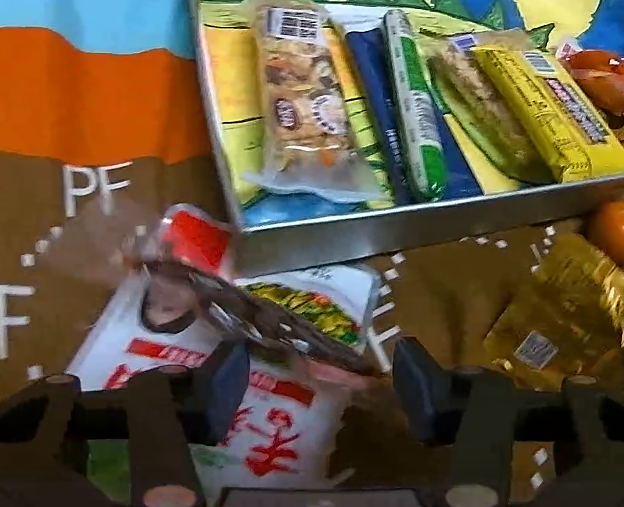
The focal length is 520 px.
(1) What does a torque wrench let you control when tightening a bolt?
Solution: The amount of torque applied
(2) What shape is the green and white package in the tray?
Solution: It is long and narrow, like a tube or stick.
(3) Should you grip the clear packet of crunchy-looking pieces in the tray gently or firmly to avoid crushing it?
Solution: Gently
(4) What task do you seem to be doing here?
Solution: I seem to be moving packaged snacks between the cloth and a metal tray.
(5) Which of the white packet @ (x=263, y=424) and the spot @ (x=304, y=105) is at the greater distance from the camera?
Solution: spot @ (x=304, y=105)
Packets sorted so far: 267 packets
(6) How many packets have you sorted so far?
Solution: I have sorted 267 packets so far.
